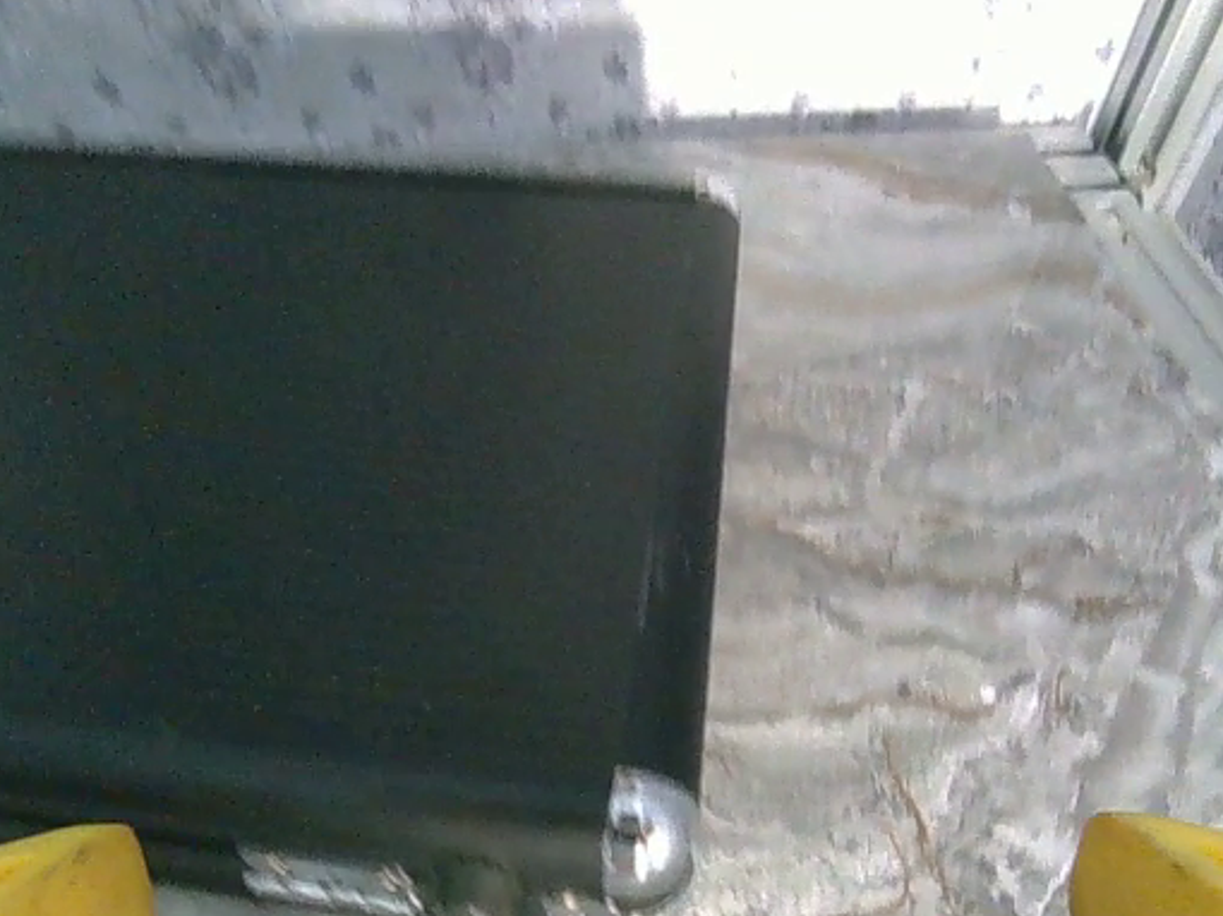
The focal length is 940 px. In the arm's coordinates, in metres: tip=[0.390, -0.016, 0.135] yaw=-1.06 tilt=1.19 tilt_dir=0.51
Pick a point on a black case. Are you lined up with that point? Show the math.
Black case: at (276, 492)
Spot straight below the gripper: below the image
Gap right in the image ≈ -0.066 m
Gap up in the image ≈ 0.091 m
Image right, in the arm's axes = (cos(yaw), sin(yaw)) = (cos(-1.06), sin(-1.06)) = (0.489, -0.872)
Image up, in the arm's axes = (-sin(yaw), cos(yaw)) = (0.872, 0.489)
Move = gap right * image right + gap up * image up = -0.066 * (0.489, -0.872) + 0.091 * (0.872, 0.489) = (0.047, 0.102) m
Goal = tip + move = (0.390, -0.016) + (0.047, 0.102) = (0.437, 0.086) m
Distance to move = sqrt(0.047^2 + 0.102^2) = 0.112 m
Lined up (within 0.02 m)? 0.112 >= 0.02, so no
